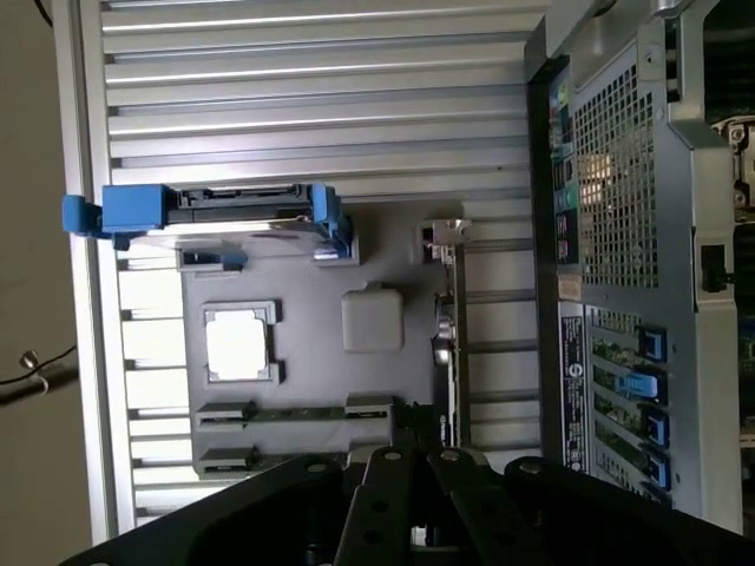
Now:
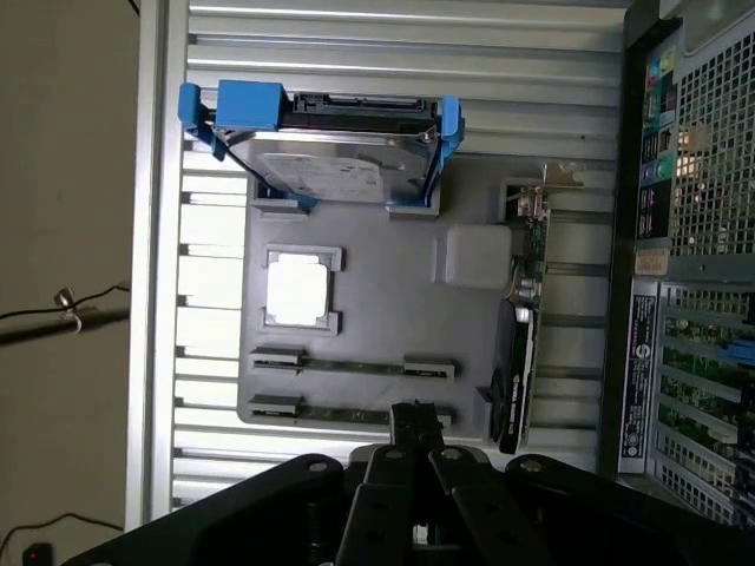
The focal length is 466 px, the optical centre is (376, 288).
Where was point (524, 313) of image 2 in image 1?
[444, 354]
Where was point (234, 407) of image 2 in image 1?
[190, 462]
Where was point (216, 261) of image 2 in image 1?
[158, 322]
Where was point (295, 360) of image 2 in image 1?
[240, 414]
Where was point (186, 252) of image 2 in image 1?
[130, 317]
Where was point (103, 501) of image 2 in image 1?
hidden
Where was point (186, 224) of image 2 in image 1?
[126, 291]
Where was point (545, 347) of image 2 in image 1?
[483, 373]
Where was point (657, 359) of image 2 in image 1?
[589, 376]
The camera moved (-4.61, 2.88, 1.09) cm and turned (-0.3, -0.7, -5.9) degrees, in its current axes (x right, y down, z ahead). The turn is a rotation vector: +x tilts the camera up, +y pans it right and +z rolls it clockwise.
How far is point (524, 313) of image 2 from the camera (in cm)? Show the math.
Match in image 1: (444, 354)
Lens distortion: small
Corrected for the turn = (444, 354) rotated by (0.3, 0.7, 5.9) degrees = (443, 359)
Shift in x = 443 - 524 = -81 px
Pixels from centre = 443 - 376 = 67 px
Depth = (focal length * move right - pixels from centre * move ahead) / shift = (466 * (-4.61) - 67 * 1.09) / (-81) = (-2148.26 - 73.03) / (-81) = -2221.29 / (-81) = 27.4 cm
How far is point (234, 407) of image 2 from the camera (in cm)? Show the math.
Match in image 1: (190, 462)
Lens distortion: small
Corrected for the turn = (190, 462) rotated by (0.3, 0.7, 5.9) degrees = (180, 439)
Shift in x = 180 - 234 = -54 px
Pixels from centre = 180 - 376 = -196 px
Depth = (focal length * move right - pixels from centre * move ahead) / shift = (466 * (-4.61) - (-196) * 1.09) / (-54) = (-2148.26 - (-213.64)) / (-54) = -1934.62 / (-54) = 35.8 cm
